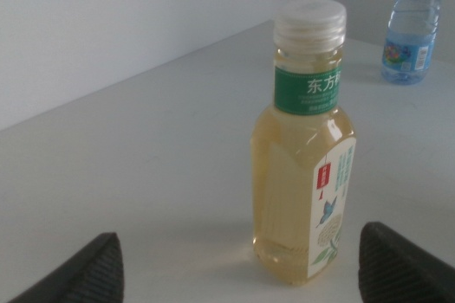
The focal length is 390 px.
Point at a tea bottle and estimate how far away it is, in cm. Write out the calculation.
Position in the image: (302, 156)
Endpoints: (250, 142), (355, 142)
Apparent size = 355 - 250 = 105 px
True size ≈ 6.7 cm
Distance from the camera = focal length * true size / apparent size = 390 * 6.7 / 105 = 24.9 cm
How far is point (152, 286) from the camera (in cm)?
31.6
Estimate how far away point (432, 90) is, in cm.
54.7
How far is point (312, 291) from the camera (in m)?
0.305
